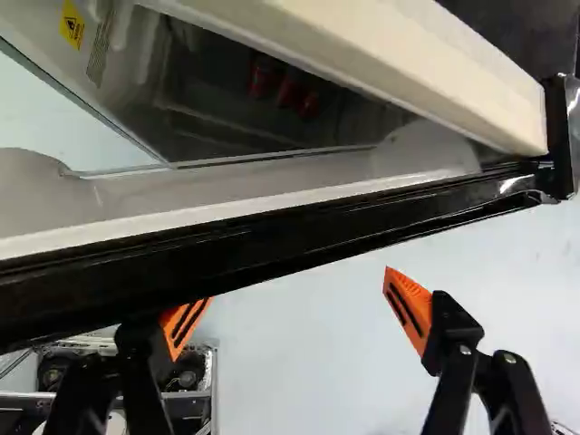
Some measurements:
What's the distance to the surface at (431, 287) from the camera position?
That's 1.263 m.
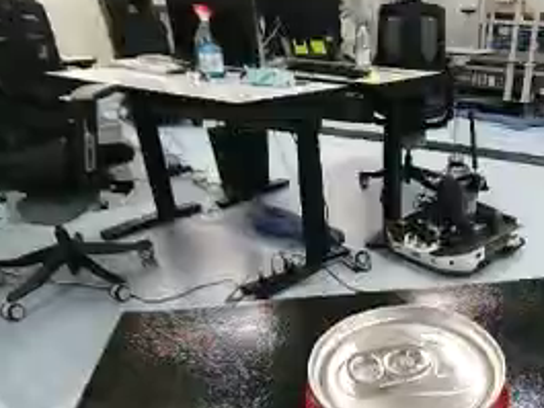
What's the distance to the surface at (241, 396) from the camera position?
That's 0.354 m.
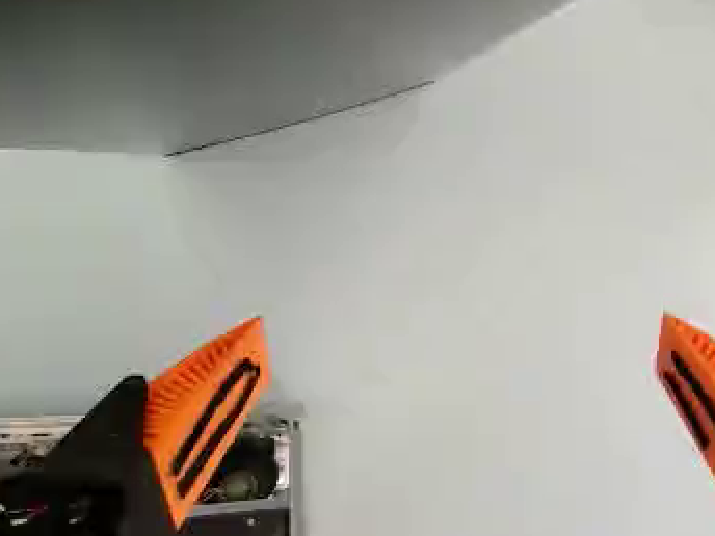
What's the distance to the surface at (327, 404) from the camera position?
That's 0.981 m.
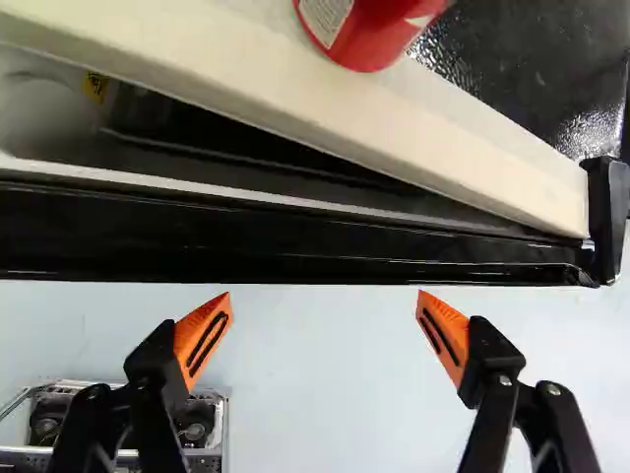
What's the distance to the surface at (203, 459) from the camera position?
That's 0.556 m.
